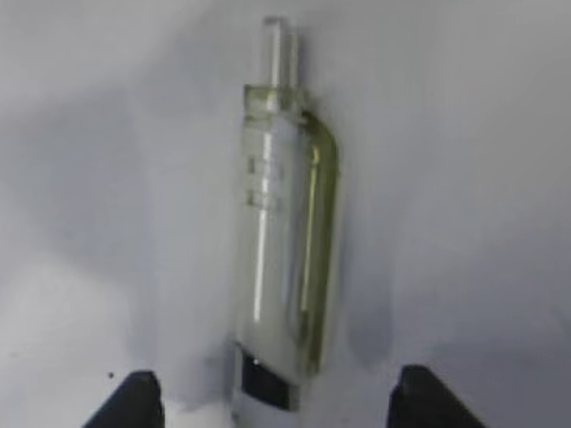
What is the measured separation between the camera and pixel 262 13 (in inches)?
5.06

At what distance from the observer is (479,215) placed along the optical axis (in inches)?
5.17

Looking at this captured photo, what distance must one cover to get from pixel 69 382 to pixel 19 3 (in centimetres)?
6.6

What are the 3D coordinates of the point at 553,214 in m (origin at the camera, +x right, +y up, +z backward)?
(0.046, 0.000, -0.131)

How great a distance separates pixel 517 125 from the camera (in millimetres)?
130

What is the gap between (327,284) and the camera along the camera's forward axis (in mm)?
133

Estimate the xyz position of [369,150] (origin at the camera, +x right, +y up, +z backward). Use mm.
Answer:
(14, 11, -131)

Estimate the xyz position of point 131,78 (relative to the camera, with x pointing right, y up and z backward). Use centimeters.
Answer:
(-2.6, 2.3, -13.0)

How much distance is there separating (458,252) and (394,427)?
35 millimetres

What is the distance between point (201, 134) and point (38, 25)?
0.033 metres

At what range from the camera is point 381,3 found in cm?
12.8

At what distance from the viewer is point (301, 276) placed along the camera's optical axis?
0.127 metres

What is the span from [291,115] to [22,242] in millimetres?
52

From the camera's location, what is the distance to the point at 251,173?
12.6 centimetres

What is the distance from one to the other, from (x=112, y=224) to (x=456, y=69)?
6.4cm

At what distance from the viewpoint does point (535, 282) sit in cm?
13.2

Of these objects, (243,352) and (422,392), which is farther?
(243,352)

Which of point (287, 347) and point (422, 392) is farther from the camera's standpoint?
point (287, 347)

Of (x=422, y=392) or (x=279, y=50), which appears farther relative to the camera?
(x=279, y=50)

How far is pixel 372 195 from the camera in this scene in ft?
0.431
